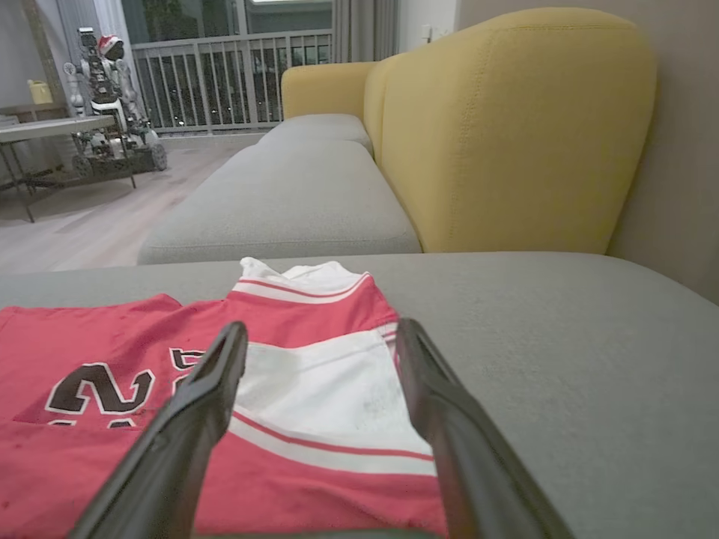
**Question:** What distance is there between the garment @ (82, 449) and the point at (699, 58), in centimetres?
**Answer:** 83.6 cm

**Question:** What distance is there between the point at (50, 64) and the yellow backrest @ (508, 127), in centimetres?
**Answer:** 371.9 cm

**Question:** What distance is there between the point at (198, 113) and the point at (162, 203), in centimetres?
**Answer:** 223.1 cm

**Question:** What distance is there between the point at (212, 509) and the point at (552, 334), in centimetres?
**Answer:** 32.0 cm

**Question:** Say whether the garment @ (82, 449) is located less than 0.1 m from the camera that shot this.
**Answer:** Nope

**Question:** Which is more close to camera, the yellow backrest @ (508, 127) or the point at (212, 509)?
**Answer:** The point at (212, 509)

